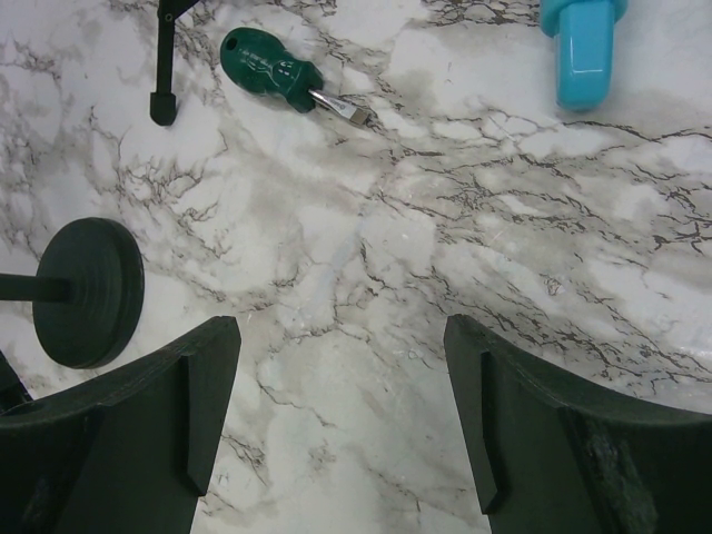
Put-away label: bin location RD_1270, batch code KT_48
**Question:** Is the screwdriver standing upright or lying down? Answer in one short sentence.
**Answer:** The screwdriver is lying down on the surface.

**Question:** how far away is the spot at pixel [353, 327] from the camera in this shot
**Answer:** 22.4 centimeters

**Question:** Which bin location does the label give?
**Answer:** Bin location RD_1270

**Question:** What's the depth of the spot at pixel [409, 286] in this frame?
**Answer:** 21.3 centimeters

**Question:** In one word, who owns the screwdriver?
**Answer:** Unknown

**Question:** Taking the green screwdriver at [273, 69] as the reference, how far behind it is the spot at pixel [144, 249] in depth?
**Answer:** 7.0 centimeters

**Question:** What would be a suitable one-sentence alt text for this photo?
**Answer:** A gripper's two dark fingers reach over a marble-patterned surface with a few objects near the edges.

